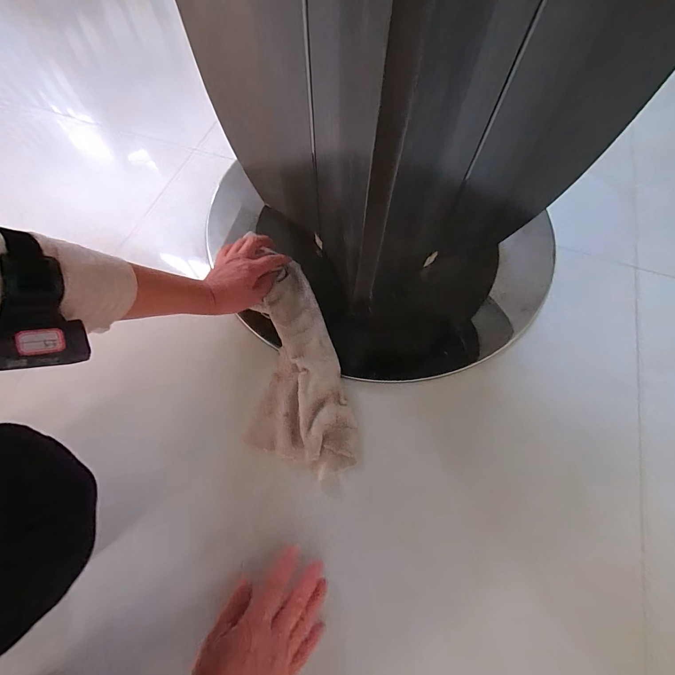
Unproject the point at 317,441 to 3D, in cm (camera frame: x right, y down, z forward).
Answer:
(-2.4, 12.4, 39.8)

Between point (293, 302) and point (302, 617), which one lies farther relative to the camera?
point (293, 302)

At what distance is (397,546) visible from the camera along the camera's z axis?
0.378 meters

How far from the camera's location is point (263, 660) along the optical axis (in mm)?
277

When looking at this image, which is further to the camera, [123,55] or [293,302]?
[123,55]

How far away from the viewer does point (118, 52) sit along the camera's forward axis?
135.4 cm

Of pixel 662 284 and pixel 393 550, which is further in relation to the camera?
pixel 662 284

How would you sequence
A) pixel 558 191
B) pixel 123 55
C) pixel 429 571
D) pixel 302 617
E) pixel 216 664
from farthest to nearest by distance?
pixel 123 55
pixel 558 191
pixel 429 571
pixel 302 617
pixel 216 664

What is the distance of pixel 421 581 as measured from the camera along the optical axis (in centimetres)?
35.9

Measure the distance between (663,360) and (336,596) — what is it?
0.544 meters

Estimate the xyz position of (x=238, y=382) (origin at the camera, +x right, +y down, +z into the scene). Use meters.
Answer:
(-0.136, 0.062, 0.457)

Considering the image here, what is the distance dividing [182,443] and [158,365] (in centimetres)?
11.1

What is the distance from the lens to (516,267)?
0.513 m

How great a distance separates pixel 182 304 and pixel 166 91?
1605 millimetres

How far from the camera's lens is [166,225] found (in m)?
0.562

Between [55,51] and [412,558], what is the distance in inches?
83.54

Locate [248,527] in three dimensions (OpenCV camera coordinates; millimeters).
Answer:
(-103, 219, 383)

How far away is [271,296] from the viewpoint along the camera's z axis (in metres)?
0.456

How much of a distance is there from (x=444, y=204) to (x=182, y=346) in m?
0.389

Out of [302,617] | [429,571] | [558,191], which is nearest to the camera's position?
[302,617]

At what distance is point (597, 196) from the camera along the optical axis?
58.3 centimetres

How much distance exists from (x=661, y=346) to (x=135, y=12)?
1.863 metres

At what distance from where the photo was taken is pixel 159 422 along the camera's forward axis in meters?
0.426
